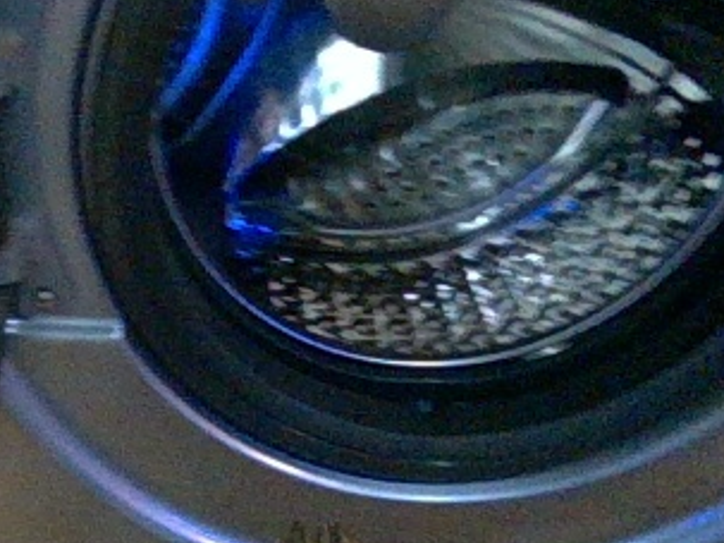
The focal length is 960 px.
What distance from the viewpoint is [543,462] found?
543 millimetres

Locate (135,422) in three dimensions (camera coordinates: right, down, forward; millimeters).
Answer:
(-120, 79, 491)

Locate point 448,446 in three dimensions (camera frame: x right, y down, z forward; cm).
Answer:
(4.8, 9.9, 54.6)

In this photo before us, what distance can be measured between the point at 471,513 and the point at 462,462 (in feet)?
0.096

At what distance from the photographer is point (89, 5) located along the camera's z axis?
382 millimetres

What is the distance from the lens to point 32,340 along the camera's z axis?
45.6 cm

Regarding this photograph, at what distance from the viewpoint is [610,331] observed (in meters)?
0.568

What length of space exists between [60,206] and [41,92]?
5.4 cm

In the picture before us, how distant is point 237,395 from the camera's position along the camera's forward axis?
1.686ft

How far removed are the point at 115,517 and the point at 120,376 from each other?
3.73 inches

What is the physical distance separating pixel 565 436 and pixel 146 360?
0.235 metres

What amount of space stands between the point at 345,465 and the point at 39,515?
17.5 cm

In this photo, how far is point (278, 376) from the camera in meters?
0.536

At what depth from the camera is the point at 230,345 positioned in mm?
519

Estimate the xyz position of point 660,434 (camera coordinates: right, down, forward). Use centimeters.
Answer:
(15.9, 8.9, 53.7)

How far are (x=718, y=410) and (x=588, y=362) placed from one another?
0.073 metres

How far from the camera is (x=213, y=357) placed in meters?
0.506

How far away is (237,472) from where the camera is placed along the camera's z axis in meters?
0.515
